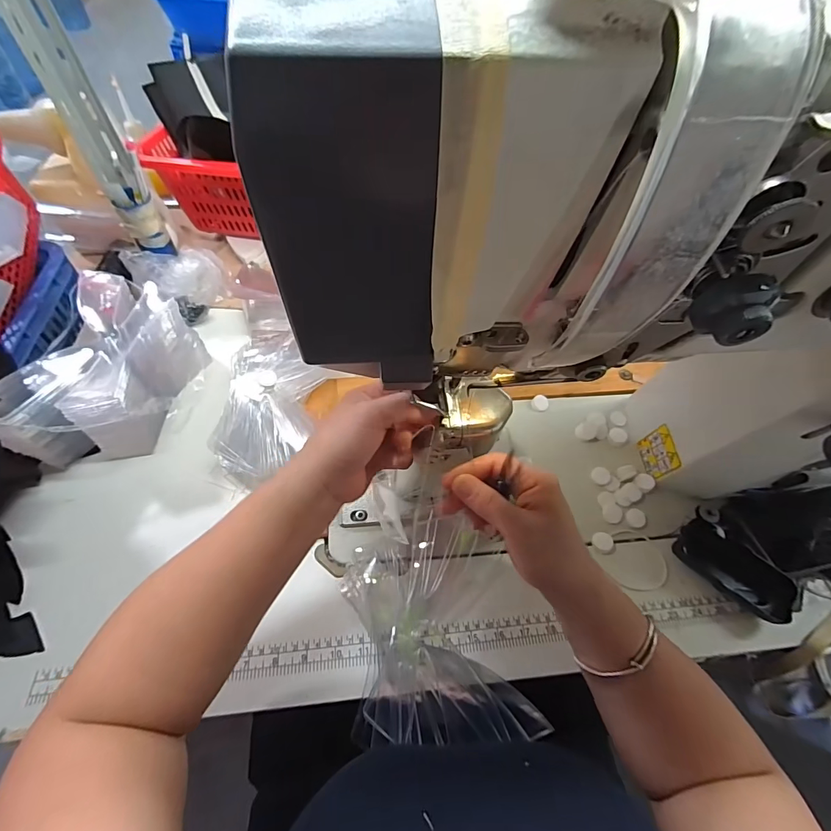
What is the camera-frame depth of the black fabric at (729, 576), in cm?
43.7
